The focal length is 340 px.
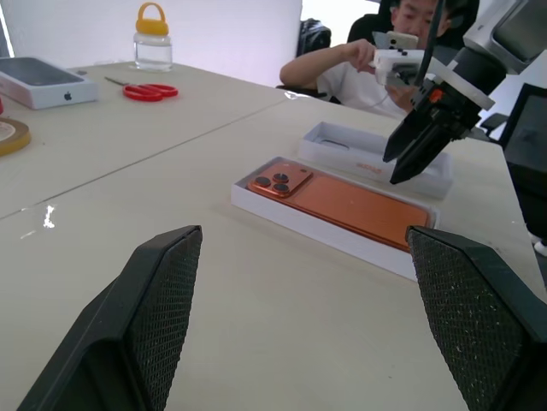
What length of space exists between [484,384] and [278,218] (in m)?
0.238

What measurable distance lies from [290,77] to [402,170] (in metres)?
0.862

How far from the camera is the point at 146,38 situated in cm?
69.4

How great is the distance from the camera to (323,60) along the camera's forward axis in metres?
1.005

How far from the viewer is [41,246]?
237 millimetres

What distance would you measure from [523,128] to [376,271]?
116.9 centimetres

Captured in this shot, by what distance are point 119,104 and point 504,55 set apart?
495mm

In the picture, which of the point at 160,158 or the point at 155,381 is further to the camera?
the point at 160,158

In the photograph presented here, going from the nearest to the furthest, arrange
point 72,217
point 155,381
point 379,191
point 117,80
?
point 155,381, point 72,217, point 379,191, point 117,80

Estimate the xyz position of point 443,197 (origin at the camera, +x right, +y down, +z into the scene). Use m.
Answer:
(0.194, -0.007, 0.389)

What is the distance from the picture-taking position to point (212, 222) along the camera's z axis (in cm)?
29.2

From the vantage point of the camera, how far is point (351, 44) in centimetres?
85.9

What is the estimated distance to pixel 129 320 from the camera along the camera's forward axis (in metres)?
0.059

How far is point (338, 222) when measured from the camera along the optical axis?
0.923 feet

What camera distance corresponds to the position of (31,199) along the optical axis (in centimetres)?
28.2

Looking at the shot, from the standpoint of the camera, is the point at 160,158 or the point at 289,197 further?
the point at 160,158

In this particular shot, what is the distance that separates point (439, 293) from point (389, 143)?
338 millimetres

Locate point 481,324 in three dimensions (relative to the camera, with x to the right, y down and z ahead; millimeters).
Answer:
(42, 24, 68)

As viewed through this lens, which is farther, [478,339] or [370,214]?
[370,214]

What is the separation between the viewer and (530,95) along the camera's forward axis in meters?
1.078

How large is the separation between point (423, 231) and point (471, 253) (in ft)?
0.067

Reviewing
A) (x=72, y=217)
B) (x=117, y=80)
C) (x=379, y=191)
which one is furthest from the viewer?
(x=117, y=80)

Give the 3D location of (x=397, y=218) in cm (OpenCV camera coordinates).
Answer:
(10.8, 1.3, 29.7)
